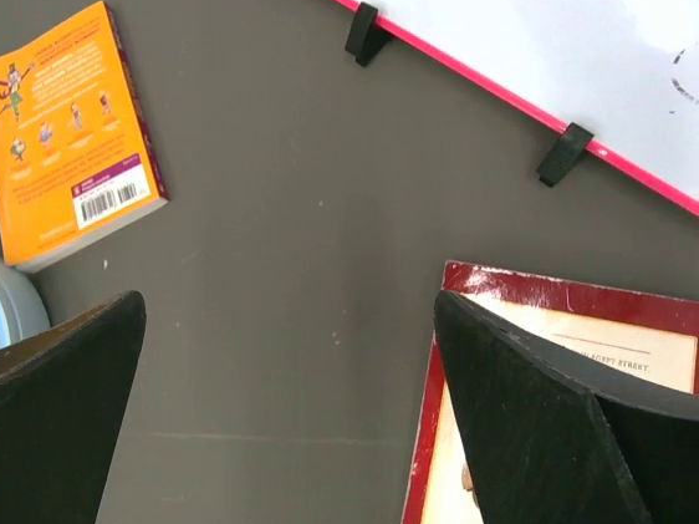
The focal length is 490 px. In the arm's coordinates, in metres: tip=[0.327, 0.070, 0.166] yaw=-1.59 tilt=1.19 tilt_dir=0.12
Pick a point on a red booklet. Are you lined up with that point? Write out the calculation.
Red booklet: pixel (642, 335)
Where the gripper would land, going straight down: (374, 339)
Error right in the image ≈ 0.133 m
Error up in the image ≈ -0.002 m
Image right, in the arm's axes = (cos(yaw), sin(yaw)) = (cos(-1.59), sin(-1.59)) = (-0.019, -1.000)
Image up, in the arm's axes = (-sin(yaw), cos(yaw)) = (1.000, -0.019)
Move = error right × image right + error up × image up = 0.133 × (-0.019, -1.000) + (-0.002) × (1.000, -0.019) = (-0.005, -0.133) m
New position = tip + move = (0.327, 0.070) + (-0.005, -0.133) = (0.322, -0.063) m
Length of the move = √((-0.005)² + (-0.133)²) = 0.133 m
Lined up (within 0.02 m)? 0.133 ≥ 0.02, so no
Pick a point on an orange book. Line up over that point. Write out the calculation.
Orange book: pixel (75, 174)
Where the gripper would land, going straight down: (374, 339)
Error right in the image ≈ -0.216 m
Error up in the image ≈ 0.124 m
Image right, in the arm's axes = (cos(yaw), sin(yaw)) = (cos(-1.59), sin(-1.59)) = (-0.019, -1.000)
Image up, in the arm's axes = (-sin(yaw), cos(yaw)) = (1.000, -0.019)
Move = error right × image right + error up × image up = -0.216 × (-0.019, -1.000) + 0.124 × (1.000, -0.019) = (0.128, 0.214) m
New position = tip + move = (0.327, 0.070) + (0.128, 0.214) = (0.455, 0.284) m
Length of the move = √(0.128² + 0.214²) = 0.249 m
Lined up before moving (within 0.02 m)? 0.249 ≥ 0.02, so no
